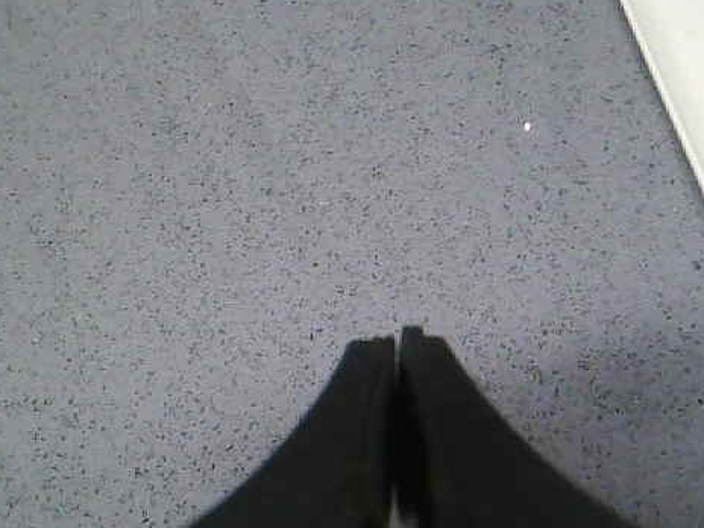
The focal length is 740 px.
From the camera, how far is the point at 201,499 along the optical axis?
1.164 feet

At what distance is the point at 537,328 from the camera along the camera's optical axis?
339 millimetres

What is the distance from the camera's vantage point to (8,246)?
44.8 centimetres

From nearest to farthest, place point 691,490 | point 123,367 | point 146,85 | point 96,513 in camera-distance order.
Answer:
point 691,490, point 96,513, point 123,367, point 146,85

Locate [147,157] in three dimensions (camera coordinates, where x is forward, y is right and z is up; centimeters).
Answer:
(44.5, -12.0, 6.3)

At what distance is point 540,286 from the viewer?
1.134 feet

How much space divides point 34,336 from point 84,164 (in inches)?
4.17

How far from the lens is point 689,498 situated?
0.295m

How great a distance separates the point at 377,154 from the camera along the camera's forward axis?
400 millimetres

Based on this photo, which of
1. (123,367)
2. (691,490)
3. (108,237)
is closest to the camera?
(691,490)

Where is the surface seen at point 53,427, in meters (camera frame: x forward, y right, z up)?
(0.393, -0.149, -0.081)

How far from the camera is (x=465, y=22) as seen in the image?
41.8 cm

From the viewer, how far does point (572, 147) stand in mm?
368

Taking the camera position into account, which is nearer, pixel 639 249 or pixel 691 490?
pixel 691 490

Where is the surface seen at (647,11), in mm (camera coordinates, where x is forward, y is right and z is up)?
(382, 157, 134)

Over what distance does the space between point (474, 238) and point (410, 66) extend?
0.382 feet

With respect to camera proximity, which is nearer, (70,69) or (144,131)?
(144,131)

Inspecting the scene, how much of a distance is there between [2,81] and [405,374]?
1.588 ft

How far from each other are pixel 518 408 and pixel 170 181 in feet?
0.767

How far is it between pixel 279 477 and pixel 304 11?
0.418 m

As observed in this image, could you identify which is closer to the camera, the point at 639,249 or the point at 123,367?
the point at 639,249

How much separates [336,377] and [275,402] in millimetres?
263

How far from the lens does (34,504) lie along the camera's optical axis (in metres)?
0.380
